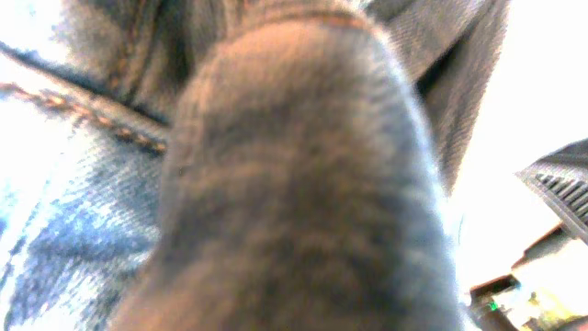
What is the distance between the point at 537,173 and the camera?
189mm

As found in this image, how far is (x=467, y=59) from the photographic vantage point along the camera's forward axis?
4.76 inches

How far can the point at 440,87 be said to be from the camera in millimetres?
122

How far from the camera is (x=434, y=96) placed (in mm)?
121

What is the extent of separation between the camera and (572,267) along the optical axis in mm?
475

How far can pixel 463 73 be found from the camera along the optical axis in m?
0.121

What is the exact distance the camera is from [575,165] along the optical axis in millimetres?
179
